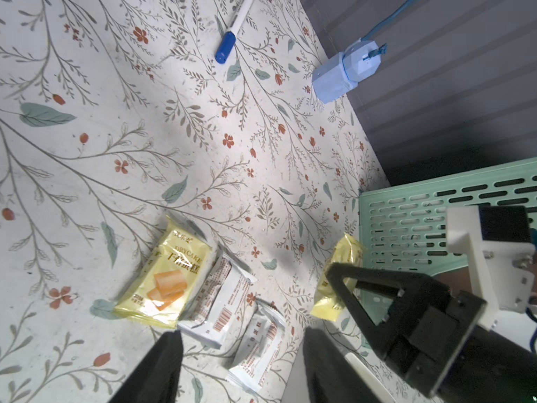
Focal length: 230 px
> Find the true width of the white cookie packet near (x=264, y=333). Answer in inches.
1.7 inches
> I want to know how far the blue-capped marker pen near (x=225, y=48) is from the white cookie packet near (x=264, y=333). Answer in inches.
12.2 inches
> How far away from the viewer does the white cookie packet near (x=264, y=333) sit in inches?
9.9 inches
